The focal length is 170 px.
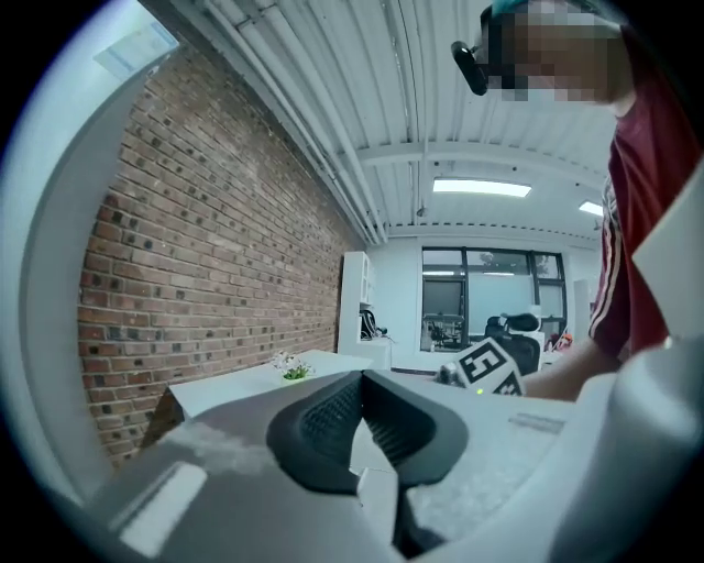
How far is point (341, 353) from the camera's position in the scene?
1.894m

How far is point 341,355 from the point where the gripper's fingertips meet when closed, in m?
1.396

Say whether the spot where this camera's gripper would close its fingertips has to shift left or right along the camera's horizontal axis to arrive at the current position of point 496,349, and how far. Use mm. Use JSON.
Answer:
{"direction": "right", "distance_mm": 176}

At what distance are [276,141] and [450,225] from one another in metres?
3.064

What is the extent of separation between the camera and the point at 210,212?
622 mm

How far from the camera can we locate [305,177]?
1345mm

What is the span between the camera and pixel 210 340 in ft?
2.103

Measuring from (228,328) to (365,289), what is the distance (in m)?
1.696

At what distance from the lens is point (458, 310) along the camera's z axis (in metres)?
2.917

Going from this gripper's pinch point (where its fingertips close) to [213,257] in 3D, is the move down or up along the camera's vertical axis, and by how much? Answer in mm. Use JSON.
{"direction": "up", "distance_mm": 186}

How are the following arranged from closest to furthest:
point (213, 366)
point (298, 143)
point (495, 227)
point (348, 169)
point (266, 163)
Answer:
point (213, 366)
point (266, 163)
point (298, 143)
point (348, 169)
point (495, 227)

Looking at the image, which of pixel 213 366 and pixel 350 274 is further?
pixel 350 274

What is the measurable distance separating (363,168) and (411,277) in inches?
78.72

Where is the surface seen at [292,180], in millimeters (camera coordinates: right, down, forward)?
(-521, -848, 1176)

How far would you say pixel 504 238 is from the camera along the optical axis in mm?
2496

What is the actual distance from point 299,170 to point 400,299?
2500mm

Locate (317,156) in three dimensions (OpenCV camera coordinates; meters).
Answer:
(-0.385, -1.281, 1.395)

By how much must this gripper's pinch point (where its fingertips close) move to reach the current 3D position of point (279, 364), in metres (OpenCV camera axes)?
(-0.338, 0.296, 0.534)

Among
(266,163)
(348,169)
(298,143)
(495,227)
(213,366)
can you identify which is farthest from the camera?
(495,227)

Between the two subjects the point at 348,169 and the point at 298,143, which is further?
the point at 348,169

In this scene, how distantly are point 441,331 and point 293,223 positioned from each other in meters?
3.078

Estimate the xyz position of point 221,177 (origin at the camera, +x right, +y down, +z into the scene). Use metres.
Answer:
(-0.703, -0.562, 0.637)

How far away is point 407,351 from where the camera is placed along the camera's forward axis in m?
2.756

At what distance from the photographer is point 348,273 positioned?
205.9 cm

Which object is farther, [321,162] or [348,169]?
[348,169]

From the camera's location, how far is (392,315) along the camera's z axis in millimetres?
2933

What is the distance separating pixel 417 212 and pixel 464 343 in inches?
99.17
